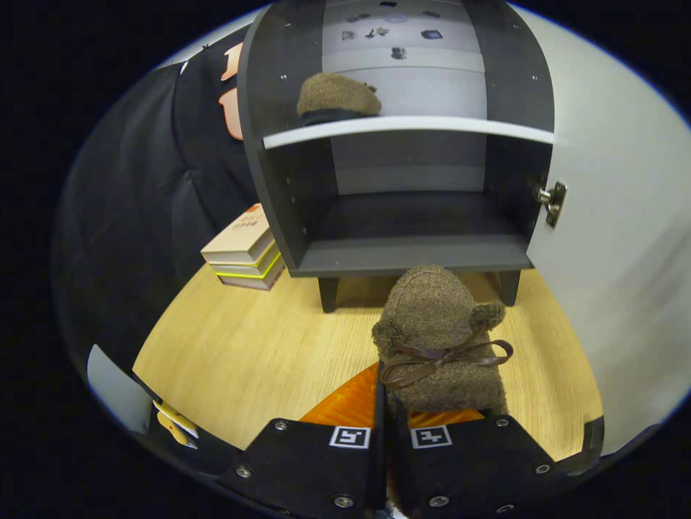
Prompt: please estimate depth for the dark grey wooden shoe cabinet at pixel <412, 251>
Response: 0.301 m

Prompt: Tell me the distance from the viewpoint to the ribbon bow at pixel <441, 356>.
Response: 0.099 m

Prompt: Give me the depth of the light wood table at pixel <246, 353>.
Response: 0.334 m

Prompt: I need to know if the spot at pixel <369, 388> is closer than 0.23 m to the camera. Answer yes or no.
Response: yes

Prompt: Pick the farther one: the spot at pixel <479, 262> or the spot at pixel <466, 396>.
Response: the spot at pixel <479, 262>

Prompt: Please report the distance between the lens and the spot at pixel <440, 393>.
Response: 0.082 m

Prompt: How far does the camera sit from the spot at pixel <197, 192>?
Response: 0.808 m

